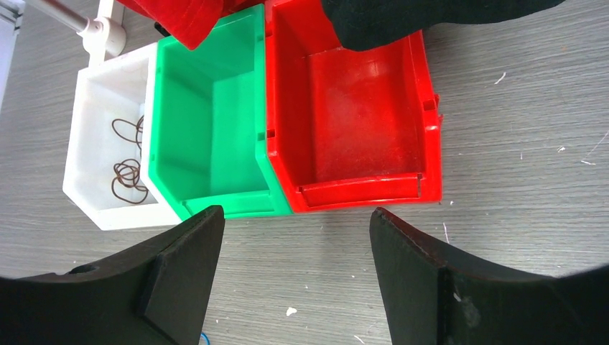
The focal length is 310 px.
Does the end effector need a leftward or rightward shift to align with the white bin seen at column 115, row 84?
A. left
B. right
A
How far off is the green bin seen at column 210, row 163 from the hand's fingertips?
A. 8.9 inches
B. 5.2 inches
A
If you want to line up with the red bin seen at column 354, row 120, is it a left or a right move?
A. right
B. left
A
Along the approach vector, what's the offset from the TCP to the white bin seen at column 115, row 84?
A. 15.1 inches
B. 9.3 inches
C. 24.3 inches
B
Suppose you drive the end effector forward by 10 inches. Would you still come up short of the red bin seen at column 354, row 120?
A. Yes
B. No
B
